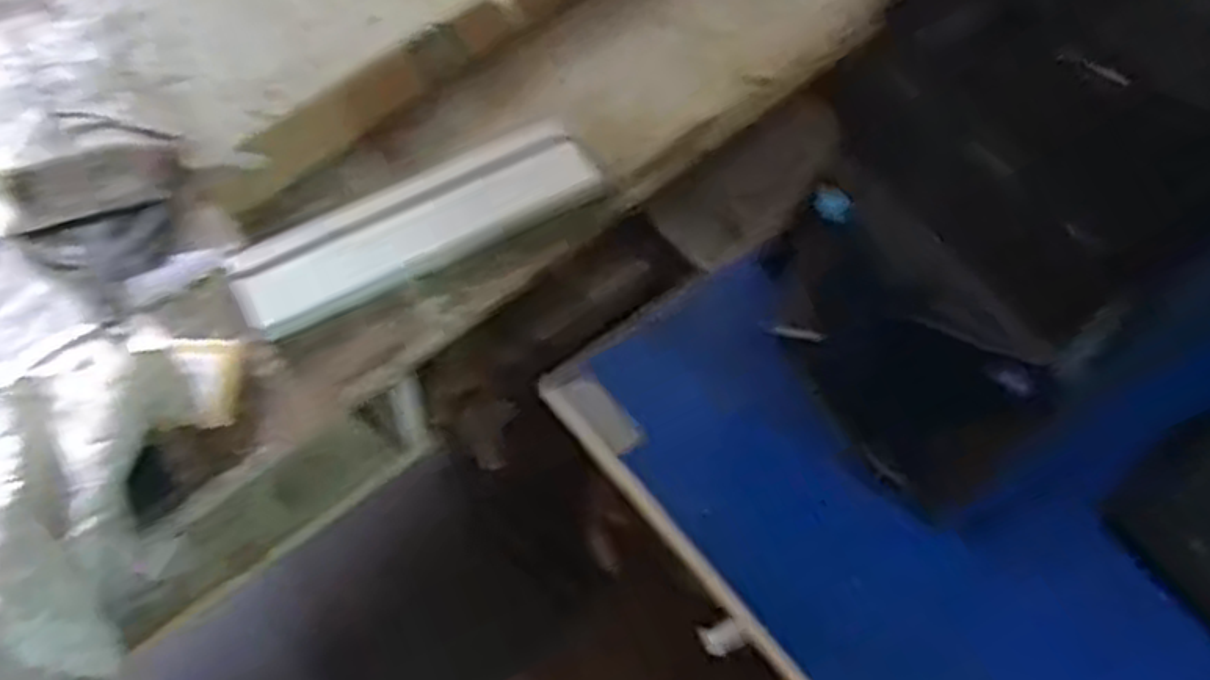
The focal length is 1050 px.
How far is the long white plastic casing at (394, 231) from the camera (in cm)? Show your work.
Edge pixels: (239, 304), (587, 156)
Actual size ~ 30.8 cm
Size in the image = sqrt((587 - 239)**2 + (304 - 156)**2) = 378 px
Depth = focal length * actual size / size in the image = 1050 * 30.8 / 378 = 85.6 cm
